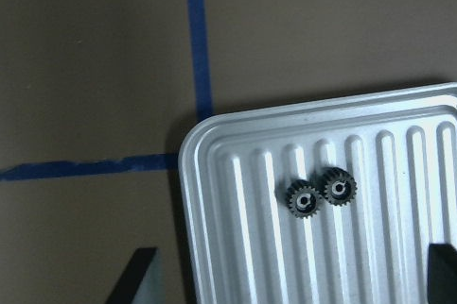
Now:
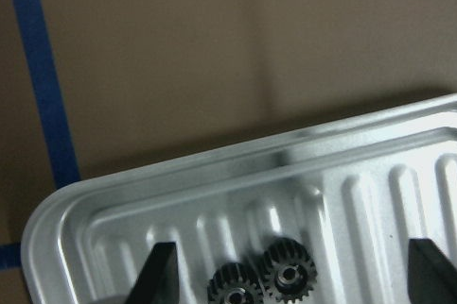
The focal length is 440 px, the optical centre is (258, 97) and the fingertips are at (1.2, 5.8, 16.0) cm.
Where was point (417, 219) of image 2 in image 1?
[422, 164]
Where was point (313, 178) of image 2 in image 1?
[359, 130]
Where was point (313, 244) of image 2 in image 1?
[354, 172]
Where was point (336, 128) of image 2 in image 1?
[377, 97]
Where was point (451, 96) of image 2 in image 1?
[451, 84]
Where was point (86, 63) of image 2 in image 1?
[226, 43]
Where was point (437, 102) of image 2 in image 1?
[442, 86]
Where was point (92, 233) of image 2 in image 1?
[217, 151]
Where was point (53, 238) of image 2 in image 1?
[194, 152]
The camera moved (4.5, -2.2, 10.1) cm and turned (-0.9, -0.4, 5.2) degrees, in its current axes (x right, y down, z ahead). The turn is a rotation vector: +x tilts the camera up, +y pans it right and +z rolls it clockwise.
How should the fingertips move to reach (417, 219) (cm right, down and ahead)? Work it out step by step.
Same point in image 1: (422, 164)
Lens distortion: small
Without the rotation = (422, 164) rotated by (0.9, 0.4, -5.2) degrees = (430, 142)
Shift in y = 142 - 219 = -77 px
Pixels from centre = 142 - 97 = 45 px
Depth = (focal length * move down - pixels from centre * move ahead) / shift = (440 * (-2.2) - 45 * 10.1) / (-77) = (-968 - 454.5) / (-77) = -1422.5 / (-77) = 18.5 cm
Right of the camera = (x - centre x) * depth / focal length = (417 - 258) * 18.5 / 440 = 6.7 cm
Down from the camera = (y - centre y) * depth / focal length = (219 - 97) * 18.5 / 440 = 5.1 cm
Offset = (right, down, depth) - fingertips = (6.7, 5.1, 18.5) - (1.2, 5.8, 16.0) = (5.5, -0.7, 2.5) cm
If I closed now, would that point be between the fingertips? no
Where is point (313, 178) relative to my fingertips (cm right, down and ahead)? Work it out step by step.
Same point in image 1: (359, 130)
Lens distortion: small
Without the rotation = (359, 130) rotated by (0.9, 0.4, -5.2) degrees = (364, 114)
Shift in y = 114 - 178 = -64 px
Pixels from centre = 114 - 97 = 17 px
Depth = (focal length * move down - pixels from centre * move ahead) / shift = (440 * (-2.2) - 17 * 10.1) / (-64) = (-968 - 171.7) / (-64) = -1139.7 / (-64) = 17.8 cm
Right of the camera = (x - centre x) * depth / focal length = (313 - 258) * 17.8 / 440 = 2.2 cm
Down from the camera = (y - centre y) * depth / focal length = (178 - 97) * 17.8 / 440 = 3.3 cm
Offset = (right, down, depth) - fingertips = (2.2, 3.3, 17.8) - (1.2, 5.8, 16.0) = (1.0, -2.5, 1.8) cm
If I closed now, would that point be between the fingertips? no
